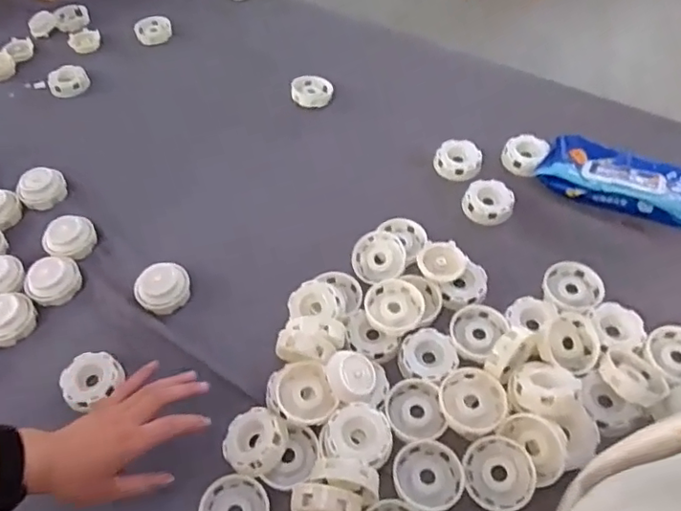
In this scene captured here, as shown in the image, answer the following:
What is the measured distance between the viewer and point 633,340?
57.7cm

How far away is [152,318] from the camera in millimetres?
623

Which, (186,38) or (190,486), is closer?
(190,486)

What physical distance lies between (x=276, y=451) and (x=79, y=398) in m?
0.215

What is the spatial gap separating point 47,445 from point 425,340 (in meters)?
0.363

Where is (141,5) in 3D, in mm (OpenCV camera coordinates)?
(-371, -464, 1018)

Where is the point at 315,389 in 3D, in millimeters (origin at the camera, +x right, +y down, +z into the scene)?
(-25, 131, 543)

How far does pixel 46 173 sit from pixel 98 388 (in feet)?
1.081

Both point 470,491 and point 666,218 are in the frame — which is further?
point 666,218

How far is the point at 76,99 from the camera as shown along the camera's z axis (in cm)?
87.2

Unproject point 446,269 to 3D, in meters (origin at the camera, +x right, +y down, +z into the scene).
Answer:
(0.116, 0.015, 0.619)

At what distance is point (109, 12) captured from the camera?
0.999 metres

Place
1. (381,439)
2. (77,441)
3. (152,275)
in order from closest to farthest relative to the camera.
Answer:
(77,441) < (381,439) < (152,275)

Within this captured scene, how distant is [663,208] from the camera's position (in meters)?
0.657

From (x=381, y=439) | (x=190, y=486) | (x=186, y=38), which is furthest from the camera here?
(x=186, y=38)

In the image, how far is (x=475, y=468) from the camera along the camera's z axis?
0.514 meters

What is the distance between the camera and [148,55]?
3.019 ft

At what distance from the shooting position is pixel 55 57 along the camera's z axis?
899 mm

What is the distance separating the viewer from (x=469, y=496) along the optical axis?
19.69 inches

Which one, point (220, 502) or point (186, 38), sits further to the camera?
point (186, 38)

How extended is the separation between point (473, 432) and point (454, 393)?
41mm

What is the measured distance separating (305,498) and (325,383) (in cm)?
11.0

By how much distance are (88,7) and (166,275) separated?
0.660 m
